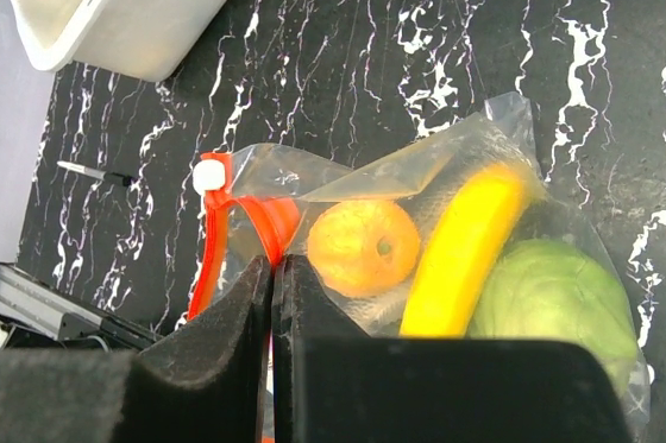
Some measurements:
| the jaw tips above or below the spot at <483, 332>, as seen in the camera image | above |
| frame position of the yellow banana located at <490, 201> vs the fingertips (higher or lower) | higher |
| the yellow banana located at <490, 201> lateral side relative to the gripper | right |
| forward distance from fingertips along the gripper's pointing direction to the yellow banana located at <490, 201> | 0.094 metres |
